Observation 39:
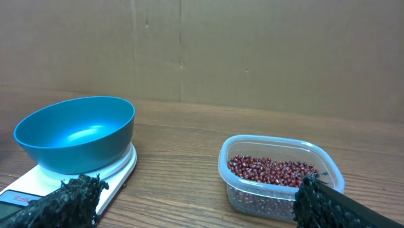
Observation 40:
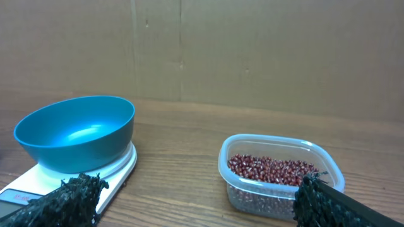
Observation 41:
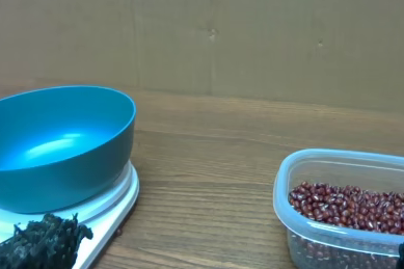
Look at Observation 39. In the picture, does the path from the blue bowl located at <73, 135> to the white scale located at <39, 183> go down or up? Down
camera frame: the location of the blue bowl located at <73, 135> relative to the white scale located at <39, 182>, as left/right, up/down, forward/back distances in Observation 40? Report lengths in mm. 6 millimeters right; 62 millimeters up; 74 millimeters forward
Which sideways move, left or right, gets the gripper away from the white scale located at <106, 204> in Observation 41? Right
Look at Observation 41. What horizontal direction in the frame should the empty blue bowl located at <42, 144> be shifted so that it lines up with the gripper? Right
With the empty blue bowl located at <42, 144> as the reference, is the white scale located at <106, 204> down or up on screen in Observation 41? Down
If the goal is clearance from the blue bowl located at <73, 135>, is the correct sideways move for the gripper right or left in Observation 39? Right
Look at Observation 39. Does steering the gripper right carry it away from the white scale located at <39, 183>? Yes
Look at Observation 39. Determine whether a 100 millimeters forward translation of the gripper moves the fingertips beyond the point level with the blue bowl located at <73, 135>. No
